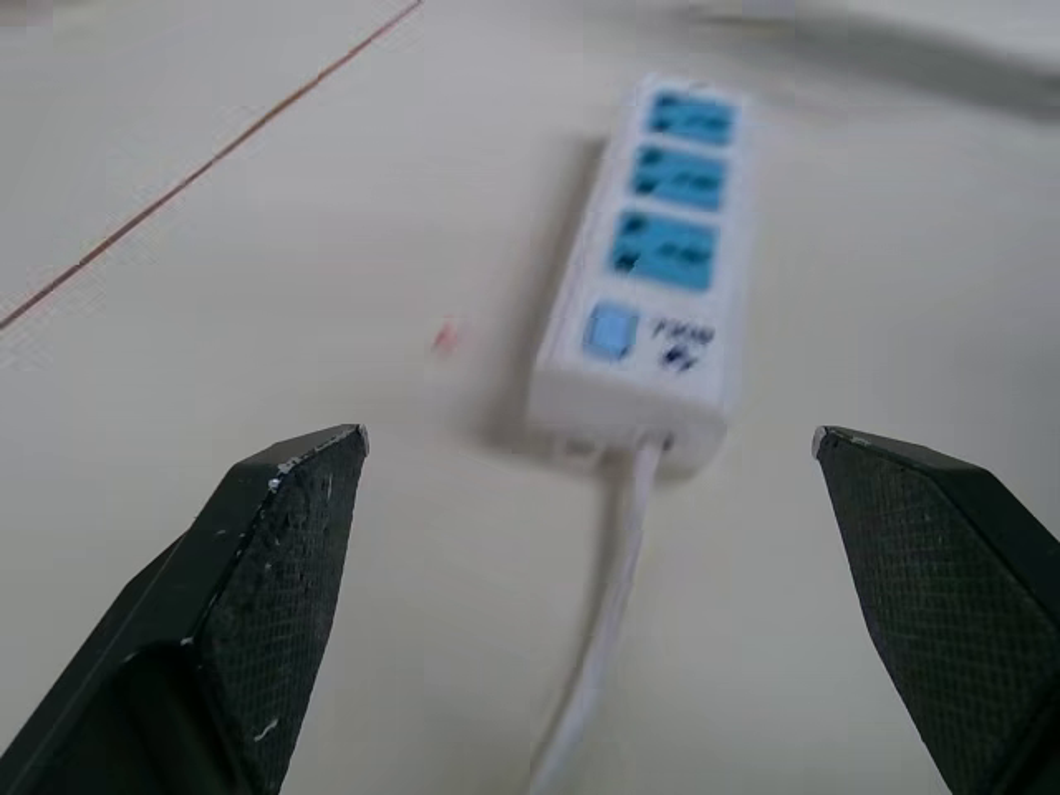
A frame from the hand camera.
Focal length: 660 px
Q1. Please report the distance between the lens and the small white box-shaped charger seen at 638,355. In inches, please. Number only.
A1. 6.9

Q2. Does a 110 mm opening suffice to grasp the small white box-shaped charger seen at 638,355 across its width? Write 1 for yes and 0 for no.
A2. 1

